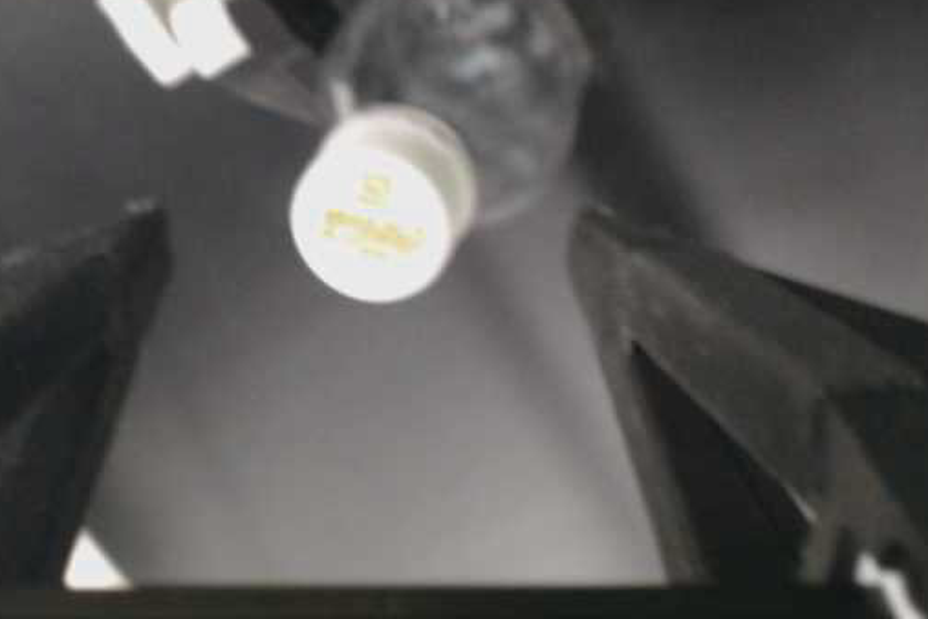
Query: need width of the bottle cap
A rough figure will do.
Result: 3 cm
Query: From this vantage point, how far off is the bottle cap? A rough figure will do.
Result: 21 cm
